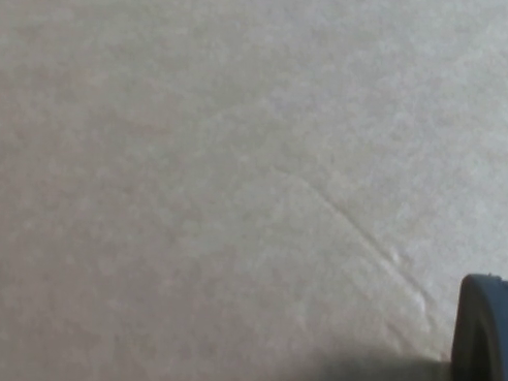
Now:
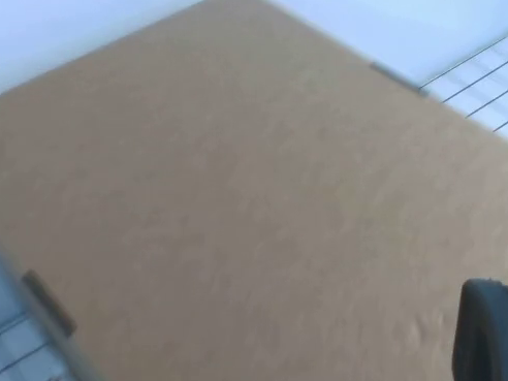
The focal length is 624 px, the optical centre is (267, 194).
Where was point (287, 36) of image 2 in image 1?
out of view
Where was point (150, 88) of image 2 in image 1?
out of view
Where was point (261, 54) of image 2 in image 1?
out of view
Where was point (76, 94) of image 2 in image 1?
out of view
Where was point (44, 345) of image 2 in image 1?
out of view
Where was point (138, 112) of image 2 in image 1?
out of view
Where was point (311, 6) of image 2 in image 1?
out of view
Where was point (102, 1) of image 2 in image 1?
out of view
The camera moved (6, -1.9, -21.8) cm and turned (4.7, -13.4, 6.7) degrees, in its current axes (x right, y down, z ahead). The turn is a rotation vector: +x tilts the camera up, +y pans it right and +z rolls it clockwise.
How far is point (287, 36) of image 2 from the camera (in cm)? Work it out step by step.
In image 1: out of view, so can't triangulate
Depth by eye ≈ 49.4 cm
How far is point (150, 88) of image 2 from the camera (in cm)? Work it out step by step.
In image 1: out of view, so can't triangulate
Depth by eye ≈ 45.6 cm
